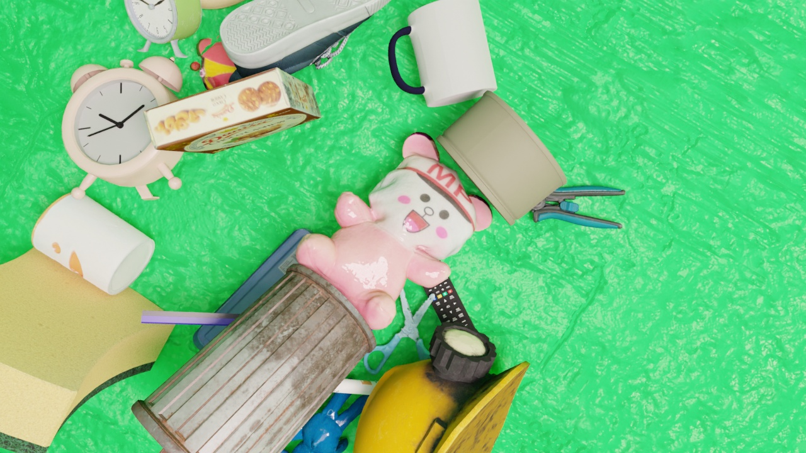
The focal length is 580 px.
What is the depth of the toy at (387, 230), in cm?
62.3
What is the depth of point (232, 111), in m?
0.603
